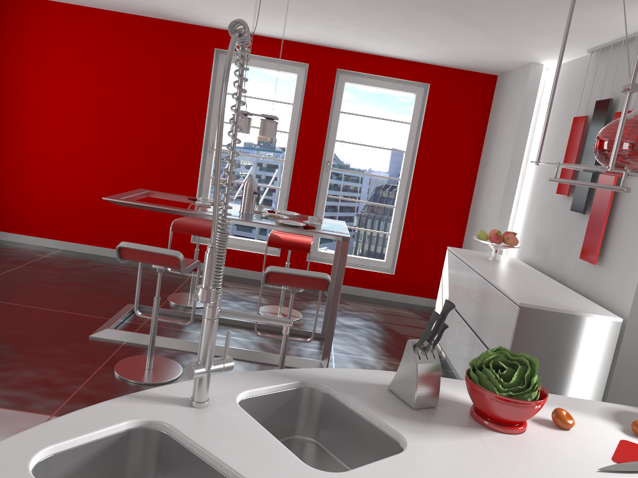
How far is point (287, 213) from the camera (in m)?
4.40
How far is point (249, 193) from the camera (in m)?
4.05
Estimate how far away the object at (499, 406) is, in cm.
158.9
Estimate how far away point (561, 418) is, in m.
1.60
